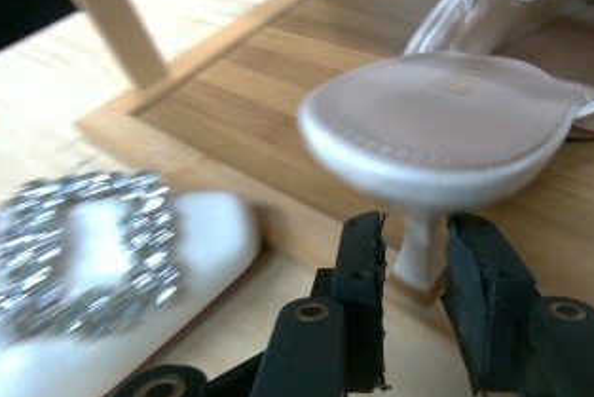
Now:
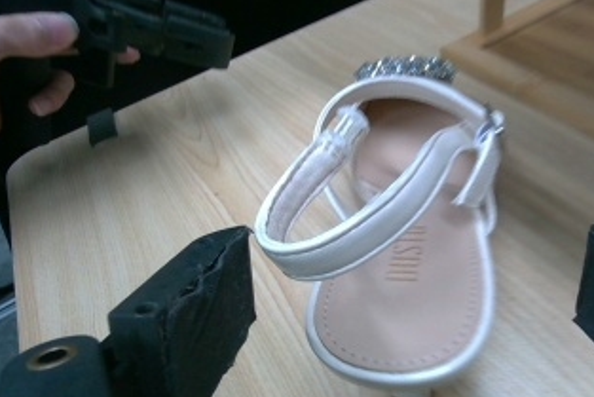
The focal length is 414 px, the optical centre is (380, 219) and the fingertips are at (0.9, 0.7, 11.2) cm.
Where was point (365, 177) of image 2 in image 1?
out of view
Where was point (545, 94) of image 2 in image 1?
[206, 178]
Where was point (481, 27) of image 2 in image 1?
[132, 84]
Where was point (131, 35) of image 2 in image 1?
out of view
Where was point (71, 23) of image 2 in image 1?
out of view
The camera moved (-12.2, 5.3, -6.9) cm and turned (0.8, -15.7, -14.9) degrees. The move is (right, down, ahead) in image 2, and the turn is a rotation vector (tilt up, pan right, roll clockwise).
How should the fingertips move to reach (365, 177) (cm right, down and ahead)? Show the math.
Match in image 1: out of view, so can't triangulate
Depth ≈ 20.0 cm
Right of the camera = (x - centre x) × depth / focal length = (365 - 380) × 20.0 / 414 = -0.7 cm
Down from the camera = (y - centre y) × depth / focal length = (177 - 219) × 20.0 / 414 = -2.0 cm
From the fingertips = (right, down, depth) - fingertips = (-0.7, -2.0, 20.0) - (0.9, 0.7, 11.2) = (-1.6, -2.7, 8.8) cm
Between the fingers? no
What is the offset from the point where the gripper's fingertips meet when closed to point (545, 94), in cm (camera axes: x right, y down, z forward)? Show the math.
Match in image 1: (206, 178)
Lens distortion: small
Without the rotation = (206, 178) rotated by (-0.8, 15.7, 14.9) degrees = (342, 160)
Parallax in x = 342 - 545 = -203 px
Pixels from centre = 342 - 380 = -38 px
Depth = (focal length × move right - pixels from centre × move ahead) / parallax = (414 × (-12.2) - (-38) × (-6.9)) / (-203) = (-5050.8 - 262.2) / (-203) = -5313 / (-203) = 26.2 cm
Right of the camera = (x - centre x) × depth / focal length = (545 - 380) × 26.2 / 414 = 10.4 cm
Down from the camera = (y - centre y) × depth / focal length = (94 - 219) × 26.2 / 414 = -7.9 cm
From the fingertips = (right, down, depth) - fingertips = (10.4, -7.9, 26.2) - (0.9, 0.7, 11.2) = (9.5, -8.6, 15.0) cm
Between the fingers? no
